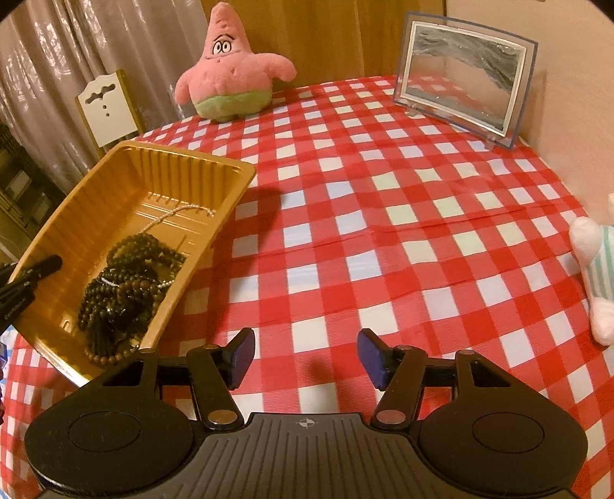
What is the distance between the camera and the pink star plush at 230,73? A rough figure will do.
Around 16 in.

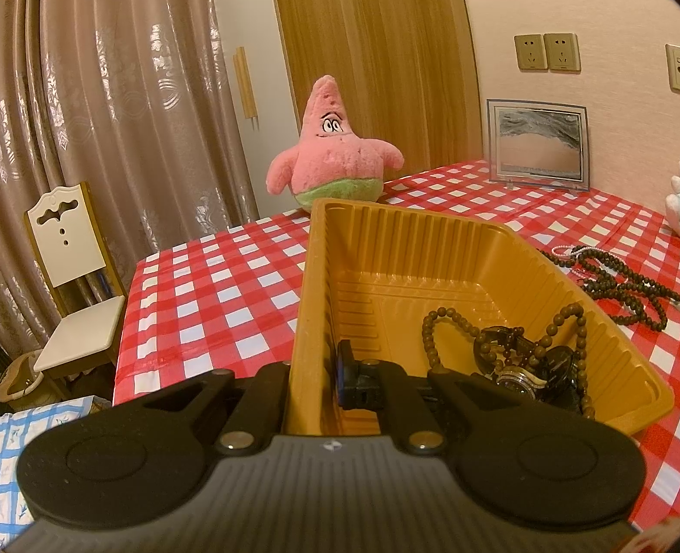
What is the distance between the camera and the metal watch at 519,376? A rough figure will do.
Around 6 in.

